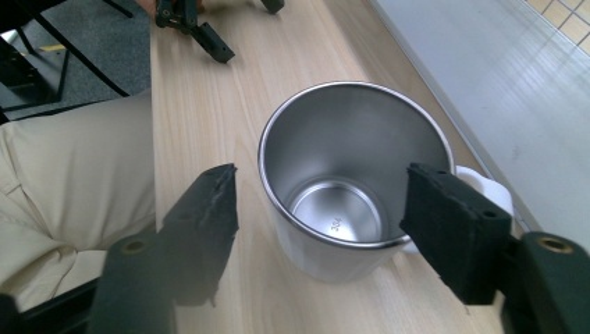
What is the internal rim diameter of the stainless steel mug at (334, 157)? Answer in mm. 80
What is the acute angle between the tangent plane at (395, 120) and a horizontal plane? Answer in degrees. 74
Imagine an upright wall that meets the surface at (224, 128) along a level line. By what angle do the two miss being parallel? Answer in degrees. 90
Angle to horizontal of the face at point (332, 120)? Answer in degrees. 76
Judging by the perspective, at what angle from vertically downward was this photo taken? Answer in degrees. 30
